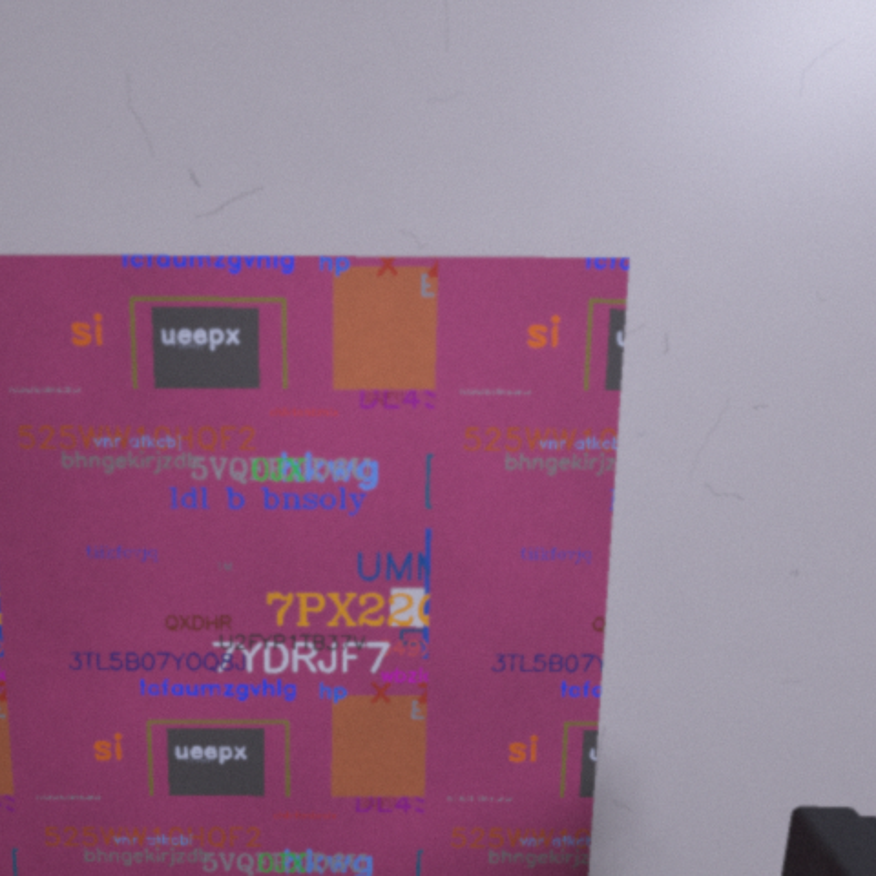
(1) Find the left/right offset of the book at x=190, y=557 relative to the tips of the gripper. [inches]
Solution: left by 0.8 inches
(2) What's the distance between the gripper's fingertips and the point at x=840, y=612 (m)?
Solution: 0.087 metres
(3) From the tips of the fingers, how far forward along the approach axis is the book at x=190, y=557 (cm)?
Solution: 2.0 centimetres
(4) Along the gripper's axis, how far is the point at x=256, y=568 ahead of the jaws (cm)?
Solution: 2.0 centimetres
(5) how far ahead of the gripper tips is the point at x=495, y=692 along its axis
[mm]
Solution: 20 millimetres
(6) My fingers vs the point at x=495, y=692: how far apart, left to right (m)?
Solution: right by 0.022 metres
